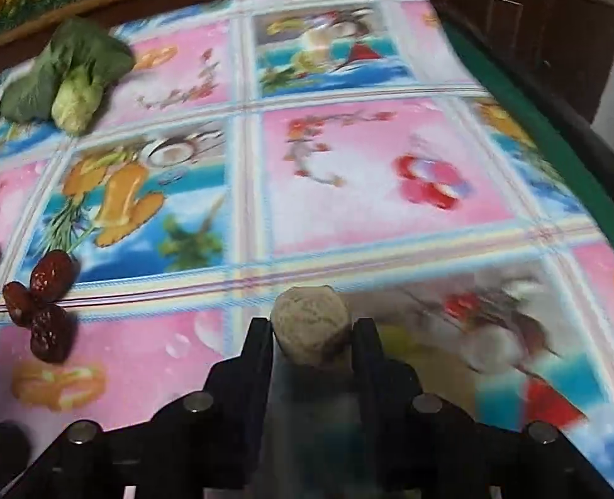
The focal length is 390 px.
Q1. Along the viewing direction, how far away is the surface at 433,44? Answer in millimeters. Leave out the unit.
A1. 291

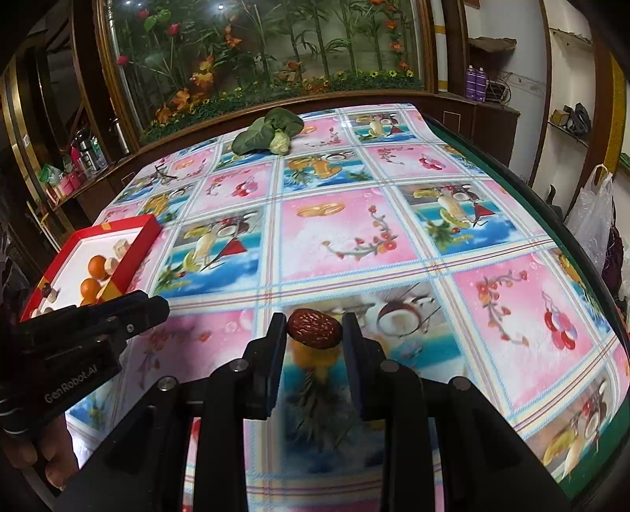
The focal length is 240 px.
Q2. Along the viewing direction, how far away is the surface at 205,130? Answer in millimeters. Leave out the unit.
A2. 1049

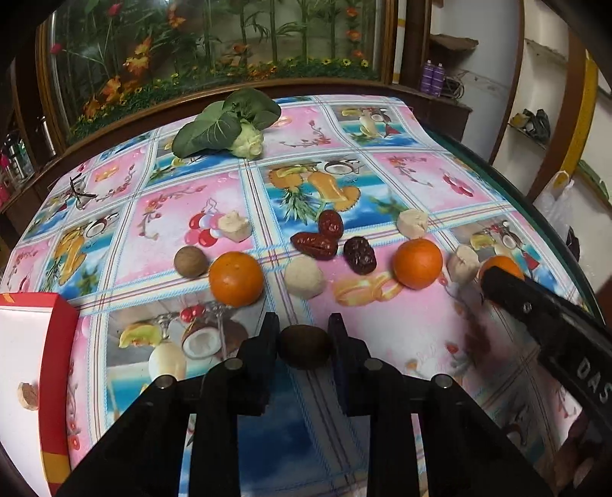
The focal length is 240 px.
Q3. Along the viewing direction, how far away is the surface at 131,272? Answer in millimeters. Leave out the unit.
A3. 147

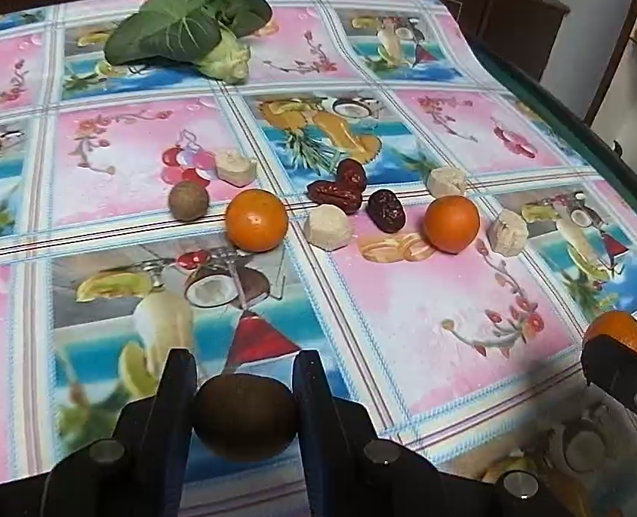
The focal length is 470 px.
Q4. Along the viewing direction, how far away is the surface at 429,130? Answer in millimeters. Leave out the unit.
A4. 357

